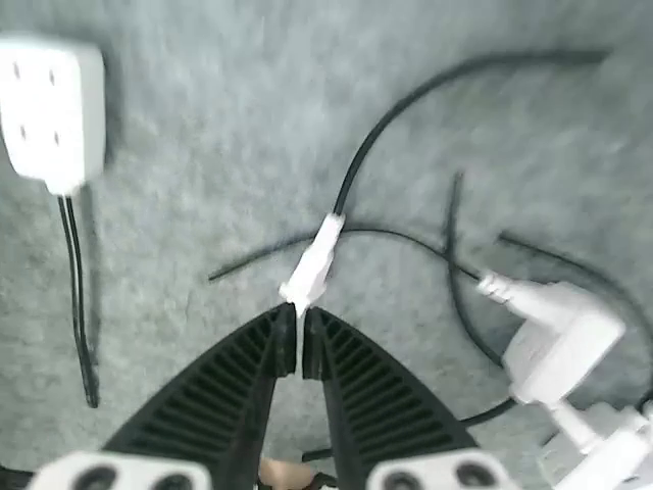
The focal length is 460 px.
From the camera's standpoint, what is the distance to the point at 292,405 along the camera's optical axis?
25.3cm

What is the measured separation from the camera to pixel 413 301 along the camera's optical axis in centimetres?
22.0

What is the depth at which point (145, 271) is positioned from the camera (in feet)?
0.707

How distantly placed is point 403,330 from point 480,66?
0.123m

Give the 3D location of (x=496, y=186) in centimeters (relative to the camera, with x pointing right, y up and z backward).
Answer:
(7.3, 2.2, -19.3)

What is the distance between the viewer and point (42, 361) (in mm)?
243

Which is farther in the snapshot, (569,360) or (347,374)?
(569,360)

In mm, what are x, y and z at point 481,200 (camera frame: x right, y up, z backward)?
(67, 17, -196)

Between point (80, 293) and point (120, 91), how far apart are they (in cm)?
9.6

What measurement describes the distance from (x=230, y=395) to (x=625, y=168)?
7.12 inches

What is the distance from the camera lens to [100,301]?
22.4 cm

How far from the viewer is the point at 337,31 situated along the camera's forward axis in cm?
16.7

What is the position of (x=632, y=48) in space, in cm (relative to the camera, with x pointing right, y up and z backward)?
(11.3, 7.0, -16.8)

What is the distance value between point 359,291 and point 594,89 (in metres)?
0.125

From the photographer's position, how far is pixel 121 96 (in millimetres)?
180

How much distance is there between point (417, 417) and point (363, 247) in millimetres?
122

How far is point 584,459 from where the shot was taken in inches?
8.92

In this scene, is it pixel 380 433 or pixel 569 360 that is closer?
pixel 380 433

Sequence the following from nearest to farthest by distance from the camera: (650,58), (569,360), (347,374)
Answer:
(347,374)
(650,58)
(569,360)

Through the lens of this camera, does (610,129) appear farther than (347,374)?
Yes

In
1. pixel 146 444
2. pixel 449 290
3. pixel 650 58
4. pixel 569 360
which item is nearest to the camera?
pixel 146 444

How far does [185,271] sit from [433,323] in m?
0.121

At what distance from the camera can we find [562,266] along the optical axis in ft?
0.688
